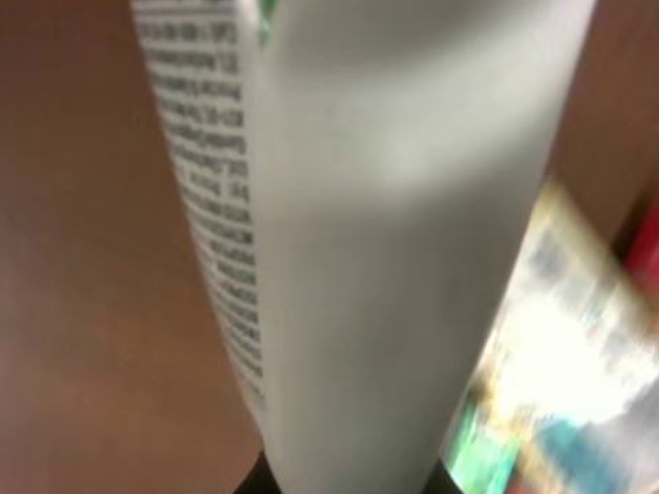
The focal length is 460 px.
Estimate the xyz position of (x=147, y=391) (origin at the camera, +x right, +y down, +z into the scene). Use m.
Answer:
(-0.131, 0.104, 0.332)

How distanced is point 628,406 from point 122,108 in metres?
0.39

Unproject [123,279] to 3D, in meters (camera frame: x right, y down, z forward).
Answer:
(-0.146, 0.023, 0.328)

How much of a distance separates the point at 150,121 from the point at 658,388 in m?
0.39

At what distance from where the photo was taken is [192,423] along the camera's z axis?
335 mm

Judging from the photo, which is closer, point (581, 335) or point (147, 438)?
point (581, 335)

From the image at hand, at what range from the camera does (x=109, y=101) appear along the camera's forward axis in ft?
1.06

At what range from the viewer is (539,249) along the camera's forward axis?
30.6 centimetres

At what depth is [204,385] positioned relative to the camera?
13.17 inches

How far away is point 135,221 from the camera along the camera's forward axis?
1.072ft

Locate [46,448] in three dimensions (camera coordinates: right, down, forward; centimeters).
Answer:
(-20.1, 14.4, 33.0)

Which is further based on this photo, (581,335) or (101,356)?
(101,356)

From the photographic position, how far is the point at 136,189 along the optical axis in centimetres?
32.6

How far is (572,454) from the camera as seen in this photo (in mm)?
294

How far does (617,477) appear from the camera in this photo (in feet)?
0.95

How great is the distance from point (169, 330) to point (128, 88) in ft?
0.57

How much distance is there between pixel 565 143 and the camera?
0.34 meters

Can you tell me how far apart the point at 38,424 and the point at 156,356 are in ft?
0.31

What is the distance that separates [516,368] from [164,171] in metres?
0.28

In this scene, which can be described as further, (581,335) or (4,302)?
(4,302)

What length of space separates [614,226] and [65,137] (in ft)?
1.36
